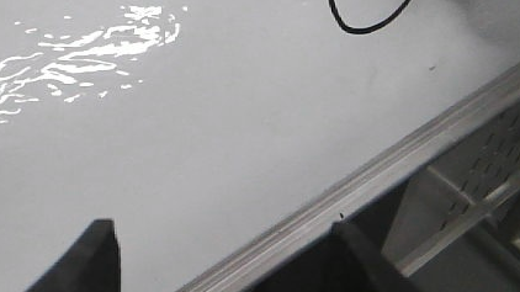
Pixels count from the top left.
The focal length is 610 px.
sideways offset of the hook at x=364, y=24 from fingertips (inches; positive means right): 3
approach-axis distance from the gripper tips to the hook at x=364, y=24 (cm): 21
